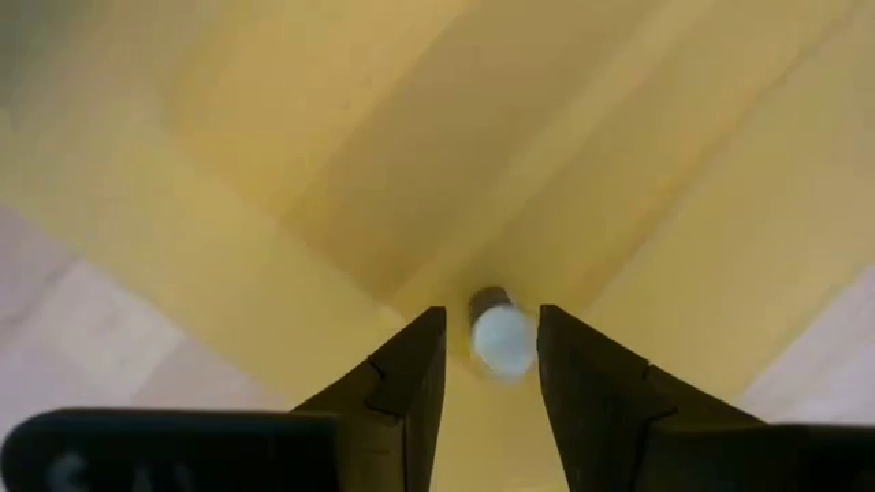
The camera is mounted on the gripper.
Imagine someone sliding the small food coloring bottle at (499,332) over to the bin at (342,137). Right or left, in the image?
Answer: left
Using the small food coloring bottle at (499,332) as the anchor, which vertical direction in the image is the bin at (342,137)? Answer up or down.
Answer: up
